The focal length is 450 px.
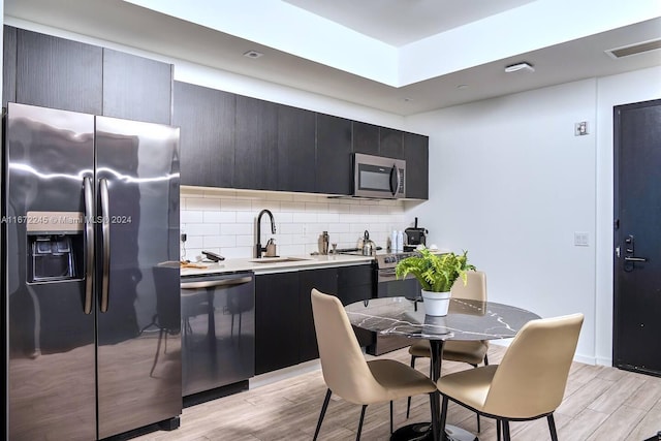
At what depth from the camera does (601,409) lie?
9.80ft

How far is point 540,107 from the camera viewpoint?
168 inches

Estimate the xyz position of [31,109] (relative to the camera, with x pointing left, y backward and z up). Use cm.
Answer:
(147, -222, 54)

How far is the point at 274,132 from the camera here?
3.67m

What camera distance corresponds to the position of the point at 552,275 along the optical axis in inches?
165

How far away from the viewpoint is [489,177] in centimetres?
465

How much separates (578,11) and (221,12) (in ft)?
7.95

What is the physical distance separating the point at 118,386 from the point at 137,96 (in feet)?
5.41

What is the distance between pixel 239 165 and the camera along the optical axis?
11.4 feet

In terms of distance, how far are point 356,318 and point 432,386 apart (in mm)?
495

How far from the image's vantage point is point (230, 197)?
12.5 feet

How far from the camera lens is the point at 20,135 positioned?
7.18ft

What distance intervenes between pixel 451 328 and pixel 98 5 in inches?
105

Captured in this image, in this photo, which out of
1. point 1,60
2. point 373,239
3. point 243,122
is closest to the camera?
point 1,60

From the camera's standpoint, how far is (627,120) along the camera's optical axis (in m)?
3.75

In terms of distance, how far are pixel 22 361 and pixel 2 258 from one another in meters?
0.51

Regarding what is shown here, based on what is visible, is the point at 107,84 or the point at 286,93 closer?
the point at 107,84

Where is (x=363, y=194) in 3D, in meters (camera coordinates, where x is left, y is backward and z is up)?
(-0.32, -4.37, 0.25)

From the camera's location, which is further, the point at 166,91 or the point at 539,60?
the point at 539,60

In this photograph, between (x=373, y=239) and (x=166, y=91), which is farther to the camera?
(x=373, y=239)

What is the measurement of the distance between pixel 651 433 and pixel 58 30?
4456mm

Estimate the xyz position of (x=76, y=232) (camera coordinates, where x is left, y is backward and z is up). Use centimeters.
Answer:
(131, -234, -6)

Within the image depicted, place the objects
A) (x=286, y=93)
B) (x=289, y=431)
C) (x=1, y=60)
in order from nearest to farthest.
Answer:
(x=1, y=60) < (x=289, y=431) < (x=286, y=93)
